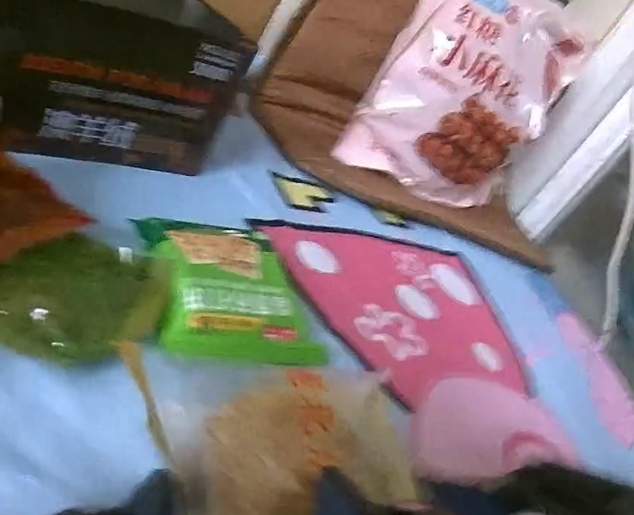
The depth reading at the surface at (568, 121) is 0.640 metres.
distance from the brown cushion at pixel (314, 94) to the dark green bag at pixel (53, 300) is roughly 0.356 metres
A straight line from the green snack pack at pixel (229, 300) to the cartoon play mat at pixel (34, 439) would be 0.090 metres long.
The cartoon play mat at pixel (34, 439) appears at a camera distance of 0.135 metres.
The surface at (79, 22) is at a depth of 0.210 metres.
